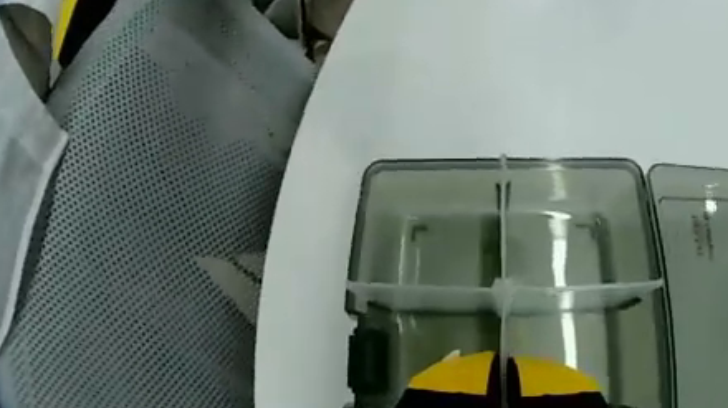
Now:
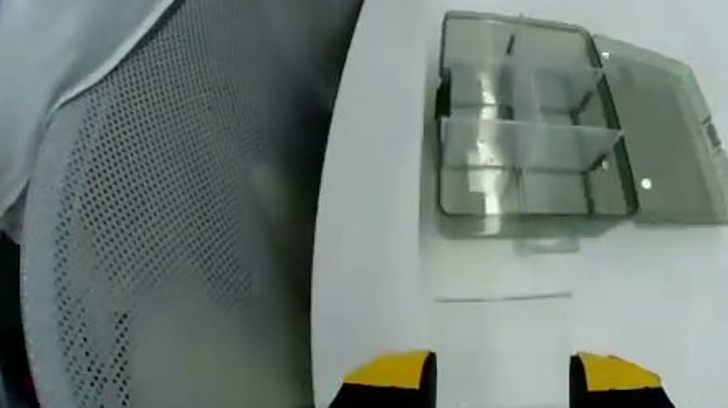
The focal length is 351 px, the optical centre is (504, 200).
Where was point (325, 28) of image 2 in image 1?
[259, 161]
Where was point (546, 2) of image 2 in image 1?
[579, 70]
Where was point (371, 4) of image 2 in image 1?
[322, 108]
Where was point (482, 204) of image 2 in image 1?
out of view
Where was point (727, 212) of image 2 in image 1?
out of view
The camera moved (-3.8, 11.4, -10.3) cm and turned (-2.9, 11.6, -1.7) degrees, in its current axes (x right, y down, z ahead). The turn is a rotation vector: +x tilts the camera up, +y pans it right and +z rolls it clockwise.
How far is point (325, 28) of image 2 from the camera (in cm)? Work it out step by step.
In image 1: (259, 161)
Lens distortion: too large to triangulate
Estimated depth ~ 25.7 cm
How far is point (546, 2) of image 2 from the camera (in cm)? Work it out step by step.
In image 1: (579, 70)
Lens distortion: too large to triangulate
Estimated depth ~ 33.8 cm
